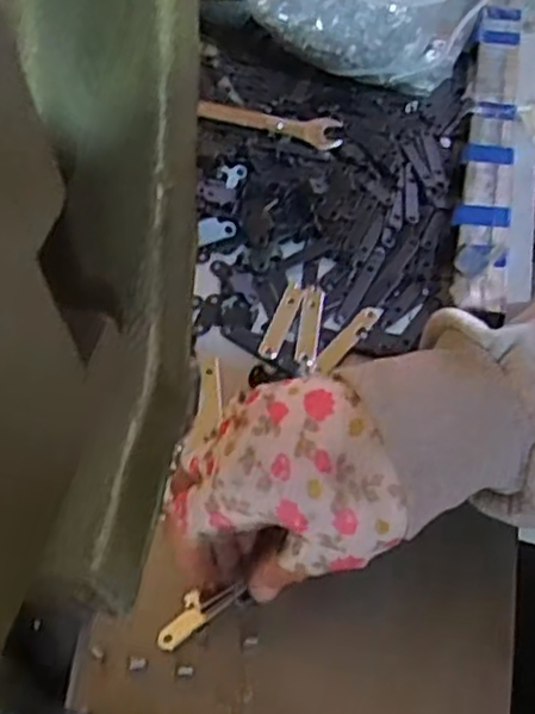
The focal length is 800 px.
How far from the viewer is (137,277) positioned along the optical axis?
0.534 ft

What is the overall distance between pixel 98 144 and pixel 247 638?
0.816 feet

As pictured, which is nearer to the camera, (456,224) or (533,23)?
(456,224)

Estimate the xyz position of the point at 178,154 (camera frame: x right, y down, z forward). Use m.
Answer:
(-0.017, -0.039, 0.157)

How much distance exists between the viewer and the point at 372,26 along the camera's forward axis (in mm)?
554

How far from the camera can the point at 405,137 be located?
1.739 feet

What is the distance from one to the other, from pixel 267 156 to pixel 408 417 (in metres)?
0.272

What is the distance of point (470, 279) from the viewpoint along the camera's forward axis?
43.3cm

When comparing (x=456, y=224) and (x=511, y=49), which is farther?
(x=511, y=49)

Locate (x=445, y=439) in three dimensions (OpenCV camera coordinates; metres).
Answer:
(0.066, 0.030, 0.293)

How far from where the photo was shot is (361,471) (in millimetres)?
293

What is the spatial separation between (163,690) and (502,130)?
0.387 metres

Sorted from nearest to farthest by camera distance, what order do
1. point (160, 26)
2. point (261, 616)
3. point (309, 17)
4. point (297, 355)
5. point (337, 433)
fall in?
point (160, 26) < point (337, 433) < point (261, 616) < point (297, 355) < point (309, 17)

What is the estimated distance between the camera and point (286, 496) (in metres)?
0.296

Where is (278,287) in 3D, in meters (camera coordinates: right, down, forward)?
(0.006, -0.039, 0.461)

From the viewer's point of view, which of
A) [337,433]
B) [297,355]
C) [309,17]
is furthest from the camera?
[309,17]

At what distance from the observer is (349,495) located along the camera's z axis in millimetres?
295

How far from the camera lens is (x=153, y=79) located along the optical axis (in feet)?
0.496

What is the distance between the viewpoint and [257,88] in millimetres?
564

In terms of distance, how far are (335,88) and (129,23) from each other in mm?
430

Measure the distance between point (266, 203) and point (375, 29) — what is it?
0.165m

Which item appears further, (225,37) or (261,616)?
(225,37)

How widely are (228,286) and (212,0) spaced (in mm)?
271
